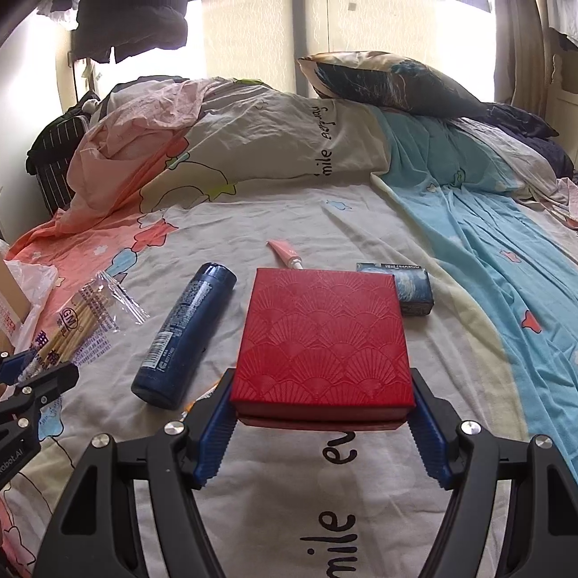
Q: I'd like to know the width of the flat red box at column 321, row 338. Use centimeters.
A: I'd say 6.5 centimeters.
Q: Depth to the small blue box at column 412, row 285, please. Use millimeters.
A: It's roughly 217 millimeters from the lens.
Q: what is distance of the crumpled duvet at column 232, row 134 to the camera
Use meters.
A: I'd estimate 0.386 meters.
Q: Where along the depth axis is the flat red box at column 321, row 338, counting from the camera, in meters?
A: I'd estimate 0.105 meters.
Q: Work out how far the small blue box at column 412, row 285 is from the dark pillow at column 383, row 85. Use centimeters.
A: They're about 46.8 centimeters apart.
